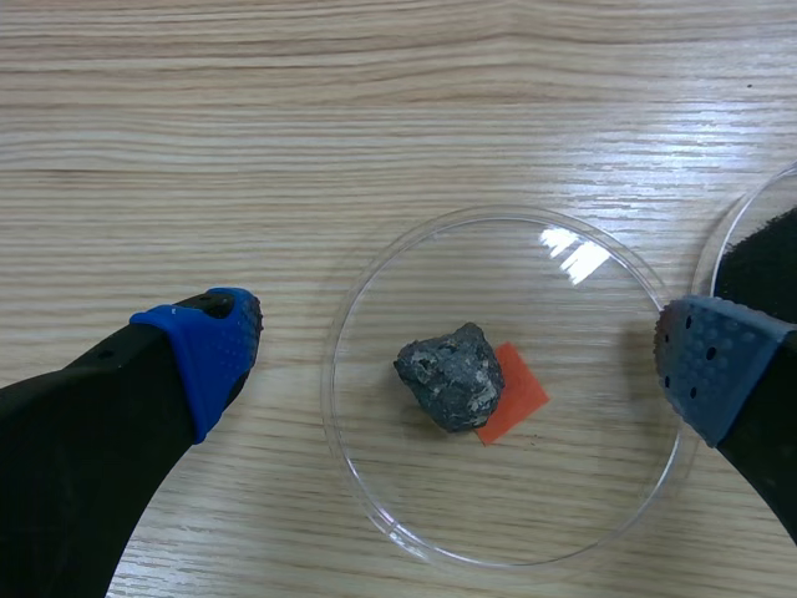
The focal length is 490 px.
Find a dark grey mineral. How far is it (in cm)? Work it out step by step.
Location: (452, 370)
Opposite edges: (434, 338), (478, 426)
Span in the image = √((478 − 434)² + (426 − 338)²) = 98 px
Real span ≈ 2.4 cm
Depth = focal length × real span ÷ span in the image = 490 × 2.4 ÷ 98 = 12.0 cm
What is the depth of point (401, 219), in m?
0.138
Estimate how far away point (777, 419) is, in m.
0.076
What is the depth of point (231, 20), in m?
0.151
